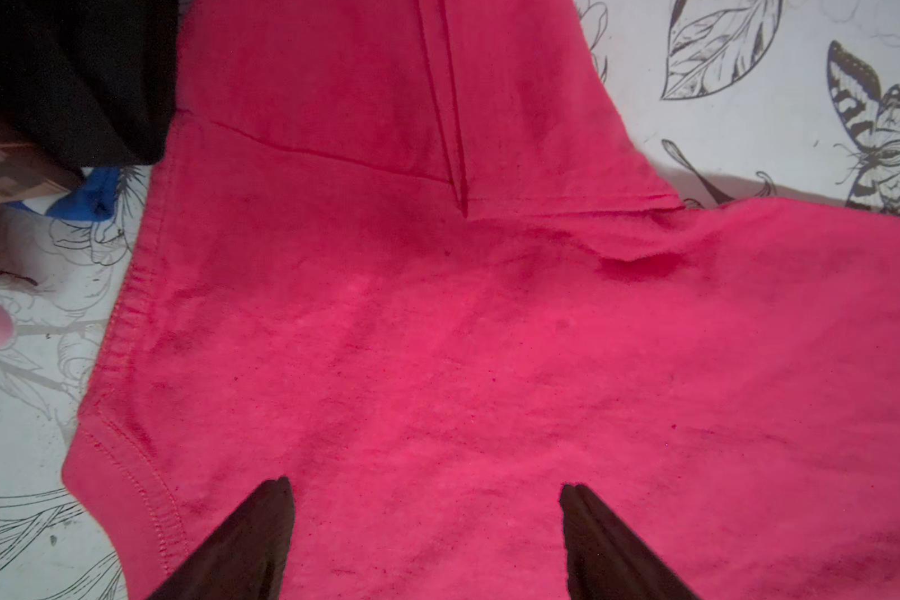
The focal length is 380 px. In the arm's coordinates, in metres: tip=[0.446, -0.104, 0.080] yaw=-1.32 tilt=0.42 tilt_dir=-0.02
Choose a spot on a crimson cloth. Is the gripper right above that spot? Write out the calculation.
Crimson cloth: pixel (435, 314)
Going straight down, the gripper lands at: (411, 406)
Gap right in the picture ≈ 0.009 m
Gap up in the picture ≈ 0.037 m
Picture right, in the arm's axes = (cos(yaw), sin(yaw)) = (cos(-1.32), sin(-1.32)) = (0.248, -0.969)
Picture up, in the arm's axes = (-sin(yaw), cos(yaw)) = (0.969, 0.248)
Move = gap right × picture right + gap up × picture up = 0.009 × (0.248, -0.969) + 0.037 × (0.969, 0.248) = (0.038, 0.000) m
Target = tip + move = (0.446, -0.104) + (0.038, 0.000) = (0.484, -0.104) m
Length of the move = √(0.038² + 0.000²) = 0.038 m
Lined up (within 0.02 m)? 0.038 ≥ 0.02, so no
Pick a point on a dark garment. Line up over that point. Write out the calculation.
Dark garment: pixel (54, 43)
Going straight down, the gripper lands at: (411, 406)
Gap right in the picture ≈ -0.107 m
Gap up in the picture ≈ 0.117 m
Picture right, in the arm's axes = (cos(yaw), sin(yaw)) = (cos(-1.32), sin(-1.32)) = (0.248, -0.969)
Picture up, in the arm's axes = (-sin(yaw), cos(yaw)) = (0.969, 0.248)
Move = gap right × picture right + gap up × picture up = -0.107 × (0.248, -0.969) + 0.117 × (0.969, 0.248) = (0.087, 0.133) m
Target = tip + move = (0.446, -0.104) + (0.087, 0.133) = (0.533, 0.029) m
Length of the move = √(0.087² + 0.133²) = 0.159 m
Already lined up (within 0.02 m)? 0.159 ≥ 0.02, so no
